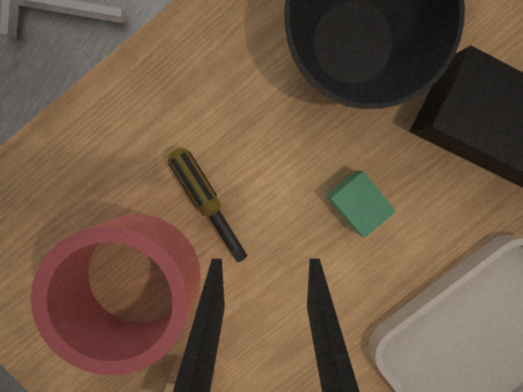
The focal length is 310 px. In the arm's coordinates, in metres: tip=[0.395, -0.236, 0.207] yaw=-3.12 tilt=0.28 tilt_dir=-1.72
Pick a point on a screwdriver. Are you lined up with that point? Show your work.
Screwdriver: at (203, 198)
Going straight down, the gripper lands at: (256, 212)
Offset right in the image ~ -0.037 m
Offset up in the image ~ 0.013 m
Image right, in the arm's axes = (cos(yaw), sin(yaw)) = (cos(-3.12), sin(-3.12)) = (-1.000, -0.022)
Image up, in the arm's axes = (-sin(yaw), cos(yaw)) = (0.022, -1.000)
Move = offset right * image right + offset up * image up = -0.037 * (-1.000, -0.022) + 0.013 * (0.022, -1.000) = (0.037, -0.012) m
Goal = tip + move = (0.395, -0.236) + (0.037, -0.012) = (0.432, -0.248) m
Length of the move = sqrt(0.037**2 + (-0.012)**2) = 0.039 m
Lined up (within 0.02 m)? 0.039 >= 0.02, so no
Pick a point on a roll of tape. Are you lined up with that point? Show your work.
Roll of tape: at (88, 321)
Going straight down, the gripper lands at: (256, 212)
Offset right in the image ~ -0.119 m
Offset up in the image ~ -0.073 m
Image right, in the arm's axes = (cos(yaw), sin(yaw)) = (cos(-3.12), sin(-3.12)) = (-1.000, -0.022)
Image up, in the arm's axes = (-sin(yaw), cos(yaw)) = (0.022, -1.000)
Move = offset right * image right + offset up * image up = -0.119 * (-1.000, -0.022) + (-0.073) * (0.022, -1.000) = (0.117, 0.076) m
Goal = tip + move = (0.395, -0.236) + (0.117, 0.076) = (0.512, -0.160) m
Length of the move = sqrt(0.117**2 + 0.076**2) = 0.140 m
Lined up (within 0.02 m)? 0.140 >= 0.02, so no
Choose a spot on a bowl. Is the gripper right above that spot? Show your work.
Bowl: at (373, 46)
Going straight down, the gripper lands at: (256, 212)
Offset right in the image ~ 0.086 m
Offset up in the image ~ 0.121 m
Image right, in the arm's axes = (cos(yaw), sin(yaw)) = (cos(-3.12), sin(-3.12)) = (-1.000, -0.022)
Image up, in the arm's axes = (-sin(yaw), cos(yaw)) = (0.022, -1.000)
Move = offset right * image right + offset up * image up = 0.086 * (-1.000, -0.022) + 0.121 * (0.022, -1.000) = (-0.083, -0.123) m
Goal = tip + move = (0.395, -0.236) + (-0.083, -0.123) = (0.312, -0.359) m
Length of the move = sqrt((-0.083)**2 + (-0.123)**2) = 0.148 m
Lined up (within 0.02 m)? 0.148 >= 0.02, so no
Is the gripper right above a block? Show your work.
Block: at (360, 203)
Going straight down, the gripper lands at: (256, 212)
Offset right in the image ~ 0.074 m
Offset up in the image ~ 0.008 m
Image right, in the arm's axes = (cos(yaw), sin(yaw)) = (cos(-3.12), sin(-3.12)) = (-1.000, -0.022)
Image up, in the arm's axes = (-sin(yaw), cos(yaw)) = (0.022, -1.000)
Move = offset right * image right + offset up * image up = 0.074 * (-1.000, -0.022) + 0.008 * (0.022, -1.000) = (-0.074, -0.010) m
Goal = tip + move = (0.395, -0.236) + (-0.074, -0.010) = (0.321, -0.246) m
Length of the move = sqrt((-0.074)**2 + (-0.010)**2) = 0.075 m
Lined up (within 0.02 m)? 0.075 >= 0.02, so no
